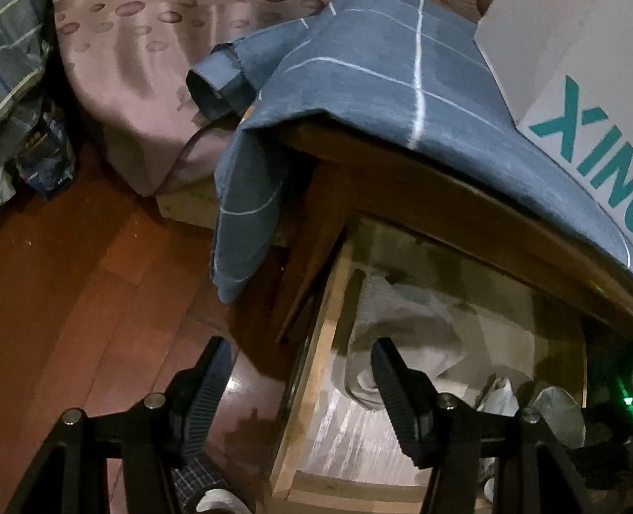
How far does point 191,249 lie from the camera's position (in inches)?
22.40

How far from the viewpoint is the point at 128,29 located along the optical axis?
299 mm

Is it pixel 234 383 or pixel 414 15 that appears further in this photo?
pixel 234 383

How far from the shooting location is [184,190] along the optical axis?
1.585 ft

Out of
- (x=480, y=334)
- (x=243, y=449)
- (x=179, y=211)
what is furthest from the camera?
(x=179, y=211)

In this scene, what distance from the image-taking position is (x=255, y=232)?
0.635 feet

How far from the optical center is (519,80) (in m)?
0.12

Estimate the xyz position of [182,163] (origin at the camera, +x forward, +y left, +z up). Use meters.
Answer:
(0.410, 0.204, 0.145)

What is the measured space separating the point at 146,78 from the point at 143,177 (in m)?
0.19

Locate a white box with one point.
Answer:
(598, 96)

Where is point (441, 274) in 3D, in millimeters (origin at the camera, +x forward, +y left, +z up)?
(338, -150, -20)

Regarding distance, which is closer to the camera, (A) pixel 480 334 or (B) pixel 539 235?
(B) pixel 539 235

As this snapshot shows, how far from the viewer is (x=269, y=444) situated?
435mm

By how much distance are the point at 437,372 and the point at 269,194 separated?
18.4cm

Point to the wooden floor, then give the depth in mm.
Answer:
[61, 266], 478 mm

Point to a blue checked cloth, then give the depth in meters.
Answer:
(378, 72), 0.097 meters

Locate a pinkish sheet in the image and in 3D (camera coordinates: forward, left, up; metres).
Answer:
[148,47], at (0.331, 0.259, 0.335)

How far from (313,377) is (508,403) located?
203 mm

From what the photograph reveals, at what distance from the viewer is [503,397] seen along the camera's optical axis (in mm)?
224

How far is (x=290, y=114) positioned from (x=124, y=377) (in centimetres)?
54.5

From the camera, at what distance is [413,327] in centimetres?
22.8
